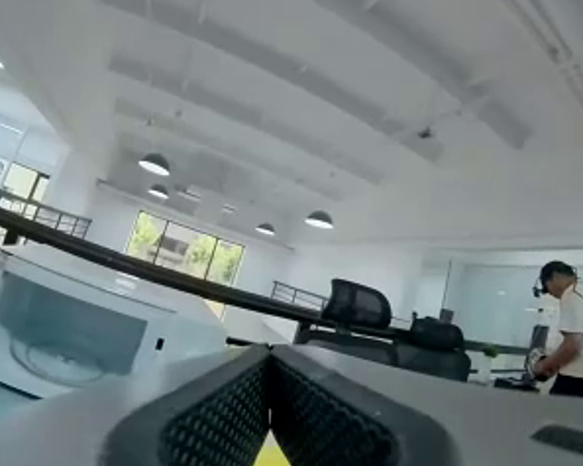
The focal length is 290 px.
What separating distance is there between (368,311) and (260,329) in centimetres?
426.1

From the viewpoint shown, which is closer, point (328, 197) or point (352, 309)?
point (352, 309)

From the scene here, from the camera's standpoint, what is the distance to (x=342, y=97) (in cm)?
371.0

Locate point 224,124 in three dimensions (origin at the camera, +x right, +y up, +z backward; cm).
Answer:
(-112.3, 182.9, -472.4)

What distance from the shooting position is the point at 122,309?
0.473 meters

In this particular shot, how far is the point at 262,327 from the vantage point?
5163 mm

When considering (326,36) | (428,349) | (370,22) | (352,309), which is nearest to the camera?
(352,309)

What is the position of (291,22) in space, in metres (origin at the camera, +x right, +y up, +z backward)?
(0.028, 2.272, -2.765)

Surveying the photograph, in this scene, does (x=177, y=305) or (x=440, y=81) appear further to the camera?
(x=440, y=81)

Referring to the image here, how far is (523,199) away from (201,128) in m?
5.316

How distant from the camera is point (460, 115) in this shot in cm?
327.0

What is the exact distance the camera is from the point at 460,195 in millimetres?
4403

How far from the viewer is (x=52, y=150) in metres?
4.100

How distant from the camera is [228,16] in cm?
284.9

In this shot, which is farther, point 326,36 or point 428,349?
point 326,36

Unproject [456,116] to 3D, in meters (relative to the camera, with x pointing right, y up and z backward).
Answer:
(2.094, 1.420, -3.328)

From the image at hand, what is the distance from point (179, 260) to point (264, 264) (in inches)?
63.51

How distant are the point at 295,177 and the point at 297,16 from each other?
3.319 m

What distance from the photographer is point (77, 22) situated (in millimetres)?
2696

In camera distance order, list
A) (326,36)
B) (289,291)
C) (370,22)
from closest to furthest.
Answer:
(370,22)
(326,36)
(289,291)

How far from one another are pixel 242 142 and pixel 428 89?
3223 millimetres

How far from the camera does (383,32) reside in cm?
243.1

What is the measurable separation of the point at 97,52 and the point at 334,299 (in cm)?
479.3
